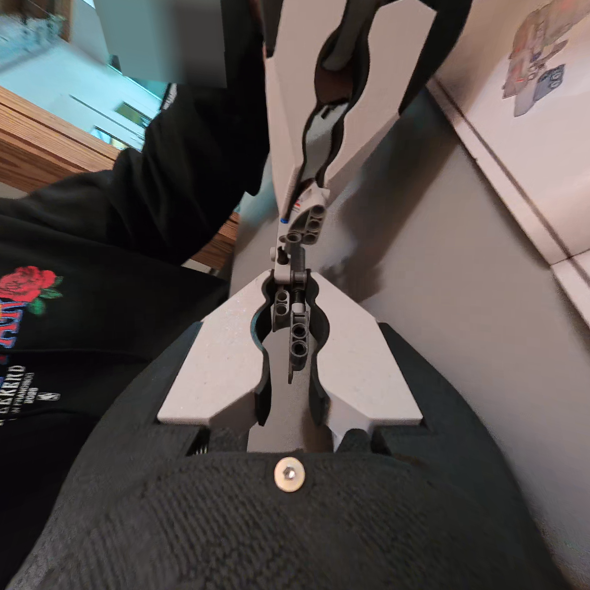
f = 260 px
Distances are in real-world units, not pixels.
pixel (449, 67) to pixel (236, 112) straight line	18cm
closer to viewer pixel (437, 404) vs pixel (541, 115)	Pixel (437, 404)
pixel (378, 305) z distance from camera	14cm
